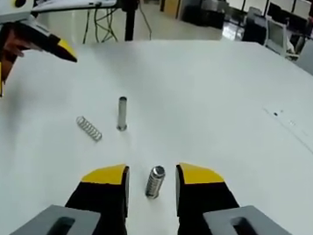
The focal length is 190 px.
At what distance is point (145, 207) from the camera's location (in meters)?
0.203

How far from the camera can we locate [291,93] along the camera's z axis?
498 mm

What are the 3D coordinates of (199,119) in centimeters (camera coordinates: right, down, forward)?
(8.1, 0.4, 34.5)

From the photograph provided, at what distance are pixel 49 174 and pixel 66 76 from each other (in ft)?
0.844

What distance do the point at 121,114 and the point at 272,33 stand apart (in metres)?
2.805

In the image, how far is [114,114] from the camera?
31.9 cm

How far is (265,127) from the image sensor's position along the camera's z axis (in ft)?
1.142

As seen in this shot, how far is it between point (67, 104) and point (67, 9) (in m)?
0.319

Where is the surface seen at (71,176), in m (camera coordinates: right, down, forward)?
(-0.106, 0.080, 0.214)

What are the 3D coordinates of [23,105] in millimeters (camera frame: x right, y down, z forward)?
(-251, -12, 288)

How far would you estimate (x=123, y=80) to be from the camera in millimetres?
408

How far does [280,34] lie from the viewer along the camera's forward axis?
6.226 ft

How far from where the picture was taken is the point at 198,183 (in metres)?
0.088

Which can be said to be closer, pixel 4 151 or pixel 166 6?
pixel 4 151

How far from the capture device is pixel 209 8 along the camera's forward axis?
4560 mm

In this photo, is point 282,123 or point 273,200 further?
point 282,123

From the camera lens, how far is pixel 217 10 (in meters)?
4.635

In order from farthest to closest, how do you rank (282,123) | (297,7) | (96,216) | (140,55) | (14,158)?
(297,7) > (140,55) > (282,123) > (14,158) > (96,216)

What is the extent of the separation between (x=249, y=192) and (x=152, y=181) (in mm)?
147

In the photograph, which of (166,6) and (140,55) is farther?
(166,6)

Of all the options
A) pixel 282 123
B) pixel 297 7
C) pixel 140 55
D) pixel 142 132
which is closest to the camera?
pixel 142 132

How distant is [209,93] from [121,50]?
304mm

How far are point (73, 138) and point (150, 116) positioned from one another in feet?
0.449
